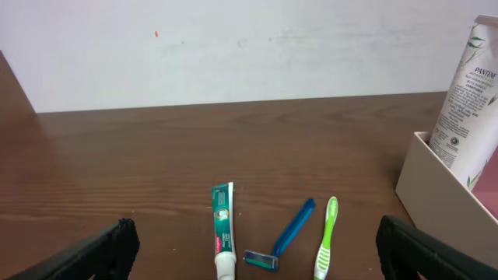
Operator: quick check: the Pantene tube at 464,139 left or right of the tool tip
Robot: right
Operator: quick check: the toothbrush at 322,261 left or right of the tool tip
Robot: right
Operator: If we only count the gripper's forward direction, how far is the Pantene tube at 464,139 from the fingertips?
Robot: 13.7 centimetres
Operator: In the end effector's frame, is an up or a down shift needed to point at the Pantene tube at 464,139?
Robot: down
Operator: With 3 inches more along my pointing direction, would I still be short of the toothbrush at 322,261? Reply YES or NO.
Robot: YES
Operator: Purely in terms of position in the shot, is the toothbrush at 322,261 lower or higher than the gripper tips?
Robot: lower
